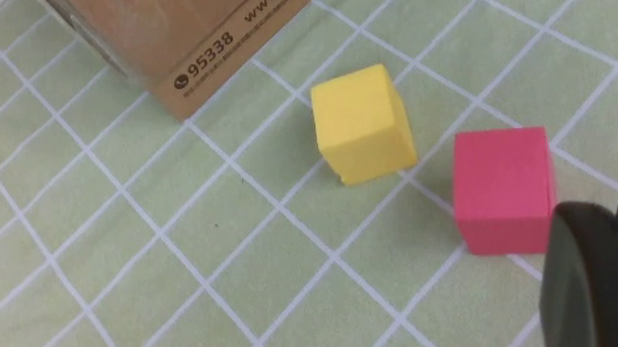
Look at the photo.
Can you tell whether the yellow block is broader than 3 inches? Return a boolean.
false
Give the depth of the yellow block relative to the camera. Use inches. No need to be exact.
13 inches
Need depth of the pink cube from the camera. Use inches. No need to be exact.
12 inches
